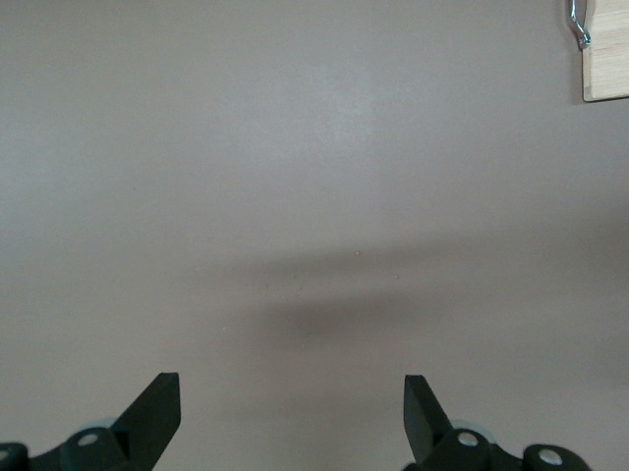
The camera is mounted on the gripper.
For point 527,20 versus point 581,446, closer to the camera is point 527,20.
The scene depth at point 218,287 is 51.5 cm.
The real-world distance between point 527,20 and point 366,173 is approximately 25.7 cm.
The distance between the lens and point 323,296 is 50.9 cm.
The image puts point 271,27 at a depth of 45.7 cm.
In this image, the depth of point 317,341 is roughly 52.0 cm.
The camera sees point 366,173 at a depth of 48.0 cm.
